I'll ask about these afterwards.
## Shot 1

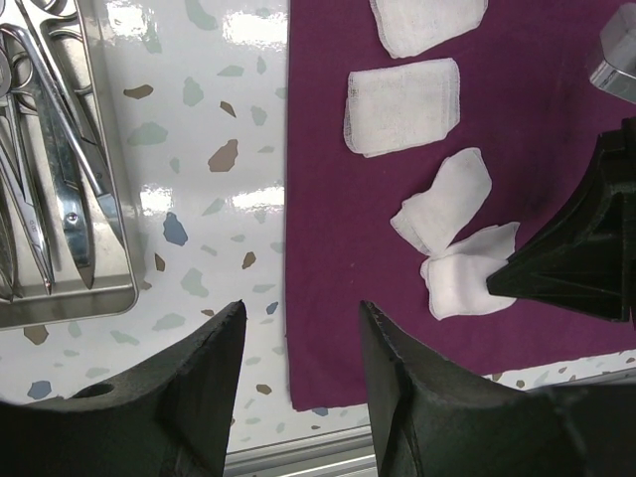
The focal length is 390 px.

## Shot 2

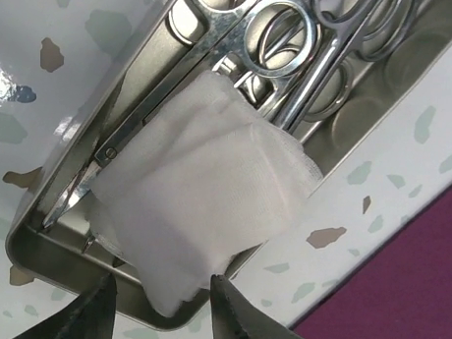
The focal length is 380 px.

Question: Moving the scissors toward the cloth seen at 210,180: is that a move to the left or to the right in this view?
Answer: left

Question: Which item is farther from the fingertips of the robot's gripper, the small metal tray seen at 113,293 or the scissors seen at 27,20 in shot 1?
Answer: the scissors

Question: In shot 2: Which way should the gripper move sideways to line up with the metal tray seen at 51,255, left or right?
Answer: left

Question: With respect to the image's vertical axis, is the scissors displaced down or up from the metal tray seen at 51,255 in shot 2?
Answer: up

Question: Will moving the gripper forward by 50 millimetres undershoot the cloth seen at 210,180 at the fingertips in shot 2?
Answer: no

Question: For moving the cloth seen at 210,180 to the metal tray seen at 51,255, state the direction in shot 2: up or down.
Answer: down

